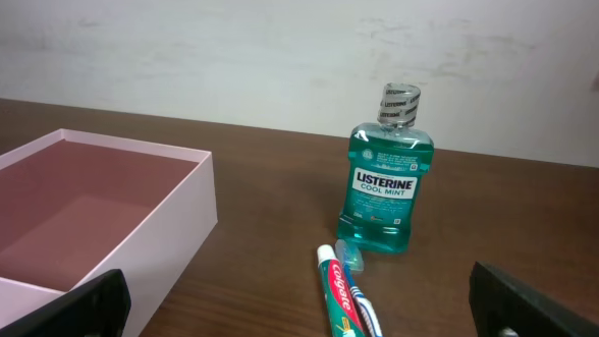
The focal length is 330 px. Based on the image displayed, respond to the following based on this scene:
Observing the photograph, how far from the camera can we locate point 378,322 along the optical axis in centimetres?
28.6

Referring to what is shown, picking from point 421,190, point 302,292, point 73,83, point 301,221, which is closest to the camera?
point 302,292

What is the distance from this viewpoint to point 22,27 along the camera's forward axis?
2.084ft

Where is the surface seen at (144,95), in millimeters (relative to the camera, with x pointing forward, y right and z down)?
(661, -319, -150)

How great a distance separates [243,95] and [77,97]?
14.97 inches

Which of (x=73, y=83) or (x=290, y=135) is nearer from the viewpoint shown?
(x=290, y=135)

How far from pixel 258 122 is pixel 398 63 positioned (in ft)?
0.907

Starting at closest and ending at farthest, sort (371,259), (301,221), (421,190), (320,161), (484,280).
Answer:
(484,280)
(371,259)
(301,221)
(421,190)
(320,161)

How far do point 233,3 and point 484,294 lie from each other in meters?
0.578

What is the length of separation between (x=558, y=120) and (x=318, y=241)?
47.2cm

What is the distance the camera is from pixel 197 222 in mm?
328

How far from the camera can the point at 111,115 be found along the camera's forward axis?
668mm

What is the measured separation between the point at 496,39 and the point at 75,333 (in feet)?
2.003

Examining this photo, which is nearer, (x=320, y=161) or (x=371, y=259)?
(x=371, y=259)

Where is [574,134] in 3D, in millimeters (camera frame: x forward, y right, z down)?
(561, 455, -56)

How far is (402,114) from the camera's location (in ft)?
0.967

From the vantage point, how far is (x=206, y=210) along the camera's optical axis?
348 millimetres

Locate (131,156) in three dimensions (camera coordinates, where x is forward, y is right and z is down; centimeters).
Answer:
(36.5, -19.0, -1.4)

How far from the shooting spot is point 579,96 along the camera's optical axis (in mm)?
532

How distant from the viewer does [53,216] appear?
37.5cm

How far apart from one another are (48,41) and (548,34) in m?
0.889

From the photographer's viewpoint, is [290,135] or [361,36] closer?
[361,36]

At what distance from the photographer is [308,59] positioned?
1.880 feet
